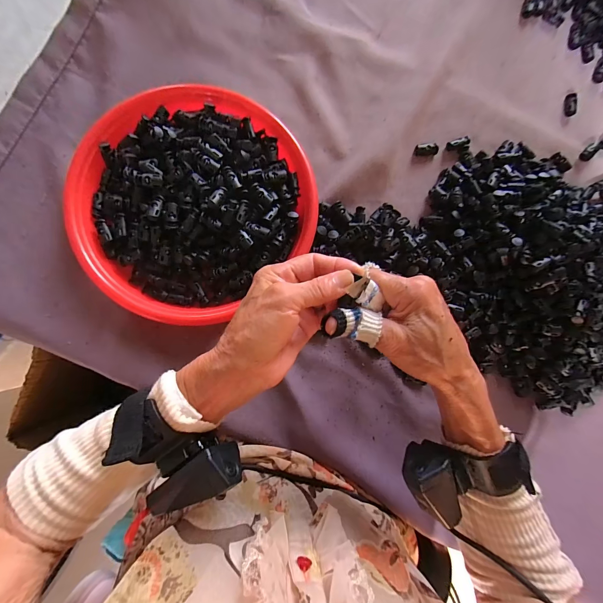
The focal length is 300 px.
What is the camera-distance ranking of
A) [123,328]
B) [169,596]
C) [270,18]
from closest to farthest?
[169,596] < [123,328] < [270,18]

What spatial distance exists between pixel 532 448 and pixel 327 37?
22.45 inches

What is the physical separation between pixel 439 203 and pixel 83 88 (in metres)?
0.436

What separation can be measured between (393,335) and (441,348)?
35 mm

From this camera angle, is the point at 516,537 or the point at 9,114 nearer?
the point at 516,537

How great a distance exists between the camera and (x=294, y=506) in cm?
27.3

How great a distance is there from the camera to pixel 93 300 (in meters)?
0.321

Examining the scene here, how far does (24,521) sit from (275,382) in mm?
188

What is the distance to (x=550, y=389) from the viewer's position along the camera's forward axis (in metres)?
0.343

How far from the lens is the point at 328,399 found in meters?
0.341

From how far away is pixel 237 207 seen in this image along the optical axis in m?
0.314

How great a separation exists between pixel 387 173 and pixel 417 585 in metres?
0.389

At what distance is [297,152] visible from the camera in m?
0.333

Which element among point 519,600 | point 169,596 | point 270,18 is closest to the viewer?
point 169,596

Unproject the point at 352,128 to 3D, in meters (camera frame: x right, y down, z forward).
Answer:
(0.062, -0.210, 0.362)

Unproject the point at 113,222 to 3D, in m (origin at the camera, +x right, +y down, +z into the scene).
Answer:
(-0.201, -0.085, 0.319)

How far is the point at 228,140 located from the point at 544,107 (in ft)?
1.369

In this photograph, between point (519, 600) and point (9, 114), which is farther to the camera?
point (9, 114)

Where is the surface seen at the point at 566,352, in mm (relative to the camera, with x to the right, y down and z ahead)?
(299, 57, 336)

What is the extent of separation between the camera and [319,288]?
0.688ft

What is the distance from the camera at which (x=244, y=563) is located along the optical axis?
194 mm

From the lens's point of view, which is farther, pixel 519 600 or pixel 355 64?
pixel 355 64

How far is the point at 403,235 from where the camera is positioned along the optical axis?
34.0 cm
